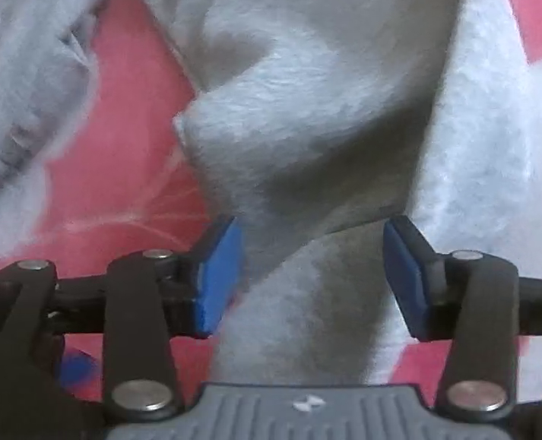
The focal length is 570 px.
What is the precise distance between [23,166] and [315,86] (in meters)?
0.264

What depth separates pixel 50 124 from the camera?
15.41 inches

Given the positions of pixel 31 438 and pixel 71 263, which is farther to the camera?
pixel 71 263

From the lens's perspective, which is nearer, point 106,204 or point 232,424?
point 232,424

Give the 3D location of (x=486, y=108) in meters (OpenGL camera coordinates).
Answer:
(0.080, 0.040, -0.200)

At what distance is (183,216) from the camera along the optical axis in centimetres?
31.0

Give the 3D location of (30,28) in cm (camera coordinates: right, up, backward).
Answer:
(-19.0, 14.1, -40.0)

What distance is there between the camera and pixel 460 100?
19.6 cm

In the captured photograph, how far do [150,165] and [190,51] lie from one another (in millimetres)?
73

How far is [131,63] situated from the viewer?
380 millimetres

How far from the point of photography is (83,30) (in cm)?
40.6

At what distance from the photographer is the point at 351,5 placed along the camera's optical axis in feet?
0.901

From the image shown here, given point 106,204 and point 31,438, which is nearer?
point 31,438

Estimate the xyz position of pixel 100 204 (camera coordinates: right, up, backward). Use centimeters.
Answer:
(-10.9, 0.8, -35.4)

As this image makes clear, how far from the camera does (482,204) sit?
20.1cm

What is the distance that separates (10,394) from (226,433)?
2.5 centimetres

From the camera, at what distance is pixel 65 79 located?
1.258 ft

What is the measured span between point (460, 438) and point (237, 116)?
0.655 ft

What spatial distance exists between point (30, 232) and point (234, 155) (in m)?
0.230

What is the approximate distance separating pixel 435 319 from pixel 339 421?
4.2 cm

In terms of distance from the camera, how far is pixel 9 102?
37.4 centimetres
